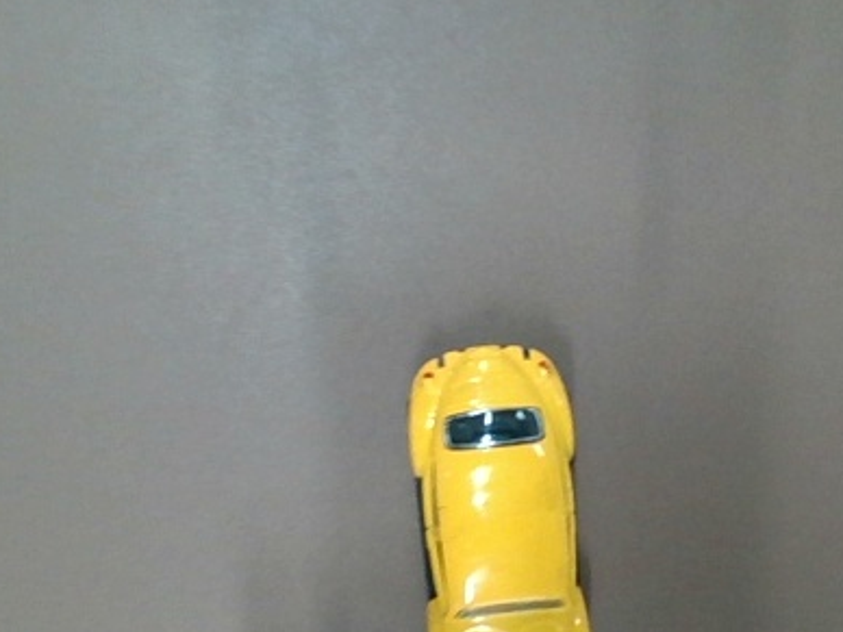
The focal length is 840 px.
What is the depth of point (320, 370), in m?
0.25
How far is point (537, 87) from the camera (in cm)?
24.4
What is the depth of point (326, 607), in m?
0.26
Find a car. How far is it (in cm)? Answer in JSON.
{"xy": [492, 435], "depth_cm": 23.2}
